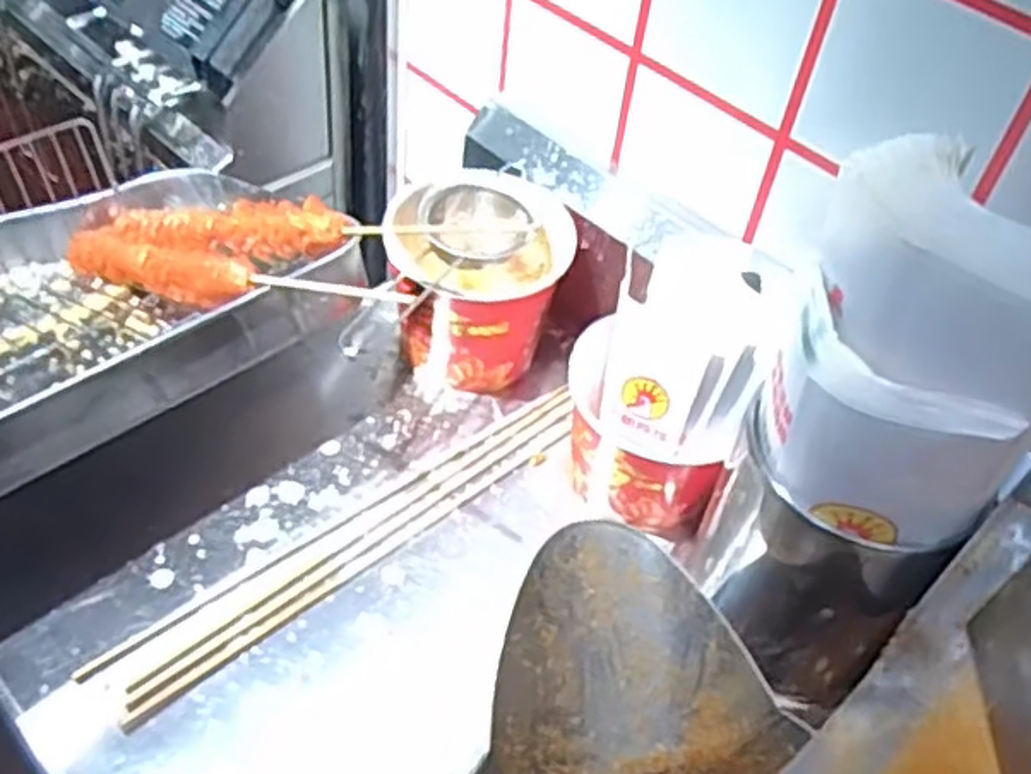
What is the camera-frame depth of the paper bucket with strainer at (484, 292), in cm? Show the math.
Opposite edges: (480, 169), (480, 394)
Real size parallel to the image plane ≈ 16.3 cm
Apparent size = 394 − 169 = 225 px
Focal length ≈ 980 px
Distance from the camera = focal length × real size ÷ apparent size = 980 × 16.3 ÷ 225 = 71.0 cm
